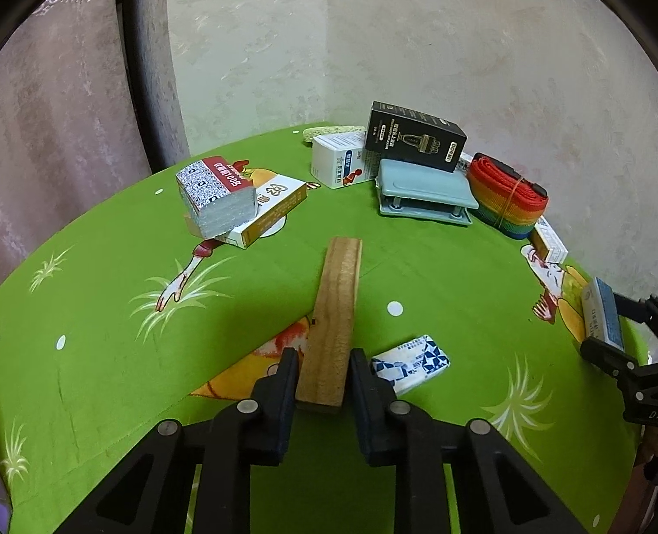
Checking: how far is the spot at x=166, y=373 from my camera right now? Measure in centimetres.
12.1 cm
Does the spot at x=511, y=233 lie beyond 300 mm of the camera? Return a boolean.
false
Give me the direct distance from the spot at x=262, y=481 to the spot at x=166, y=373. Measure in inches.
3.1 in
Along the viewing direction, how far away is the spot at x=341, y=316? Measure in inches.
5.1 in
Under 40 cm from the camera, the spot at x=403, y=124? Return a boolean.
true
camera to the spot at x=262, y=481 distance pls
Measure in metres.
0.088 m
